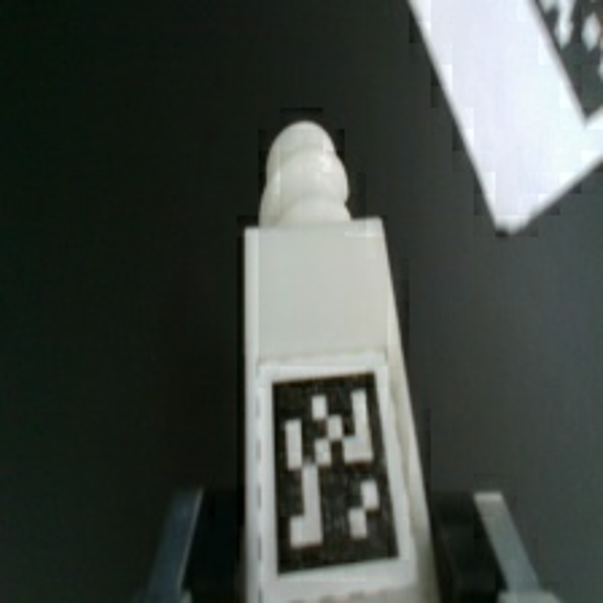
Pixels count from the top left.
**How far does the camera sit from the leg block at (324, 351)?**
8.6 cm

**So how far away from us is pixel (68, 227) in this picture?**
16.3 cm

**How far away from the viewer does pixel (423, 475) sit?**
15.3 cm

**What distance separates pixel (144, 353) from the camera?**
15.6 cm

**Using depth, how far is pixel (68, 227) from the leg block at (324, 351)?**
12.3 cm

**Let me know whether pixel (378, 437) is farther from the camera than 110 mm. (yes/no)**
no

